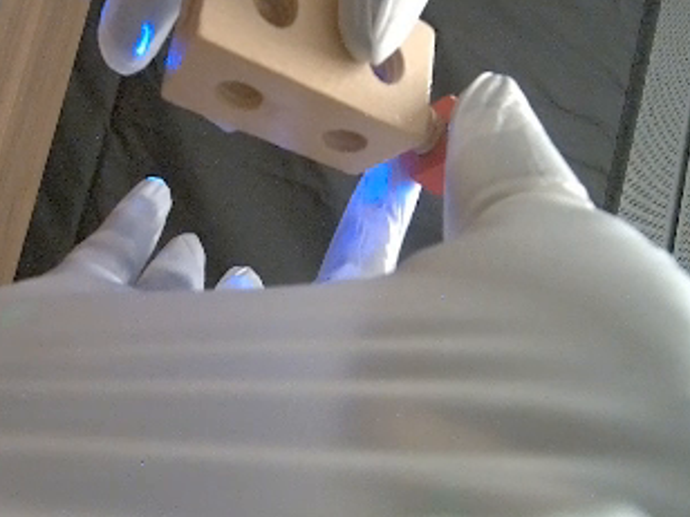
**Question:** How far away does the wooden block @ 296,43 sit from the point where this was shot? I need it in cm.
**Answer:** about 10.9 cm

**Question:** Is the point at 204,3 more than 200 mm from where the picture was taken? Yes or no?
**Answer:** no

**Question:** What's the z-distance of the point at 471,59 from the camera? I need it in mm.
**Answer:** about 757 mm

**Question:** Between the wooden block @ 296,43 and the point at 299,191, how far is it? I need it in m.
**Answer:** about 0.533 m

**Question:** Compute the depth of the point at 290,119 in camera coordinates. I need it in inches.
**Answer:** about 4.7 in

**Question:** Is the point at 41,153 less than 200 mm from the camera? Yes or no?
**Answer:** no

